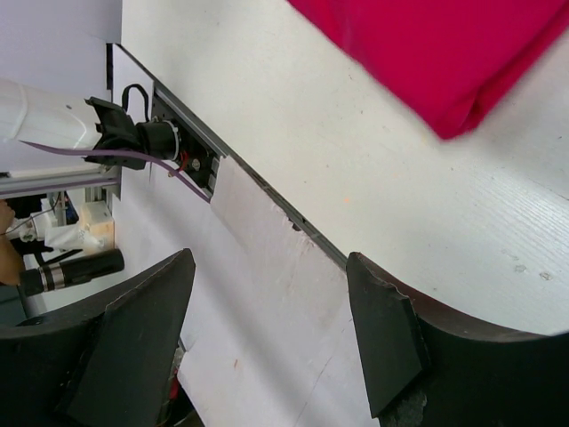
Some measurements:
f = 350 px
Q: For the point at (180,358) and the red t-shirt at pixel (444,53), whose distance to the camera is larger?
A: The point at (180,358)
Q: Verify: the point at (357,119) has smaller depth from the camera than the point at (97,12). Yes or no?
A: Yes
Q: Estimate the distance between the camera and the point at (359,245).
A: 34.8 centimeters
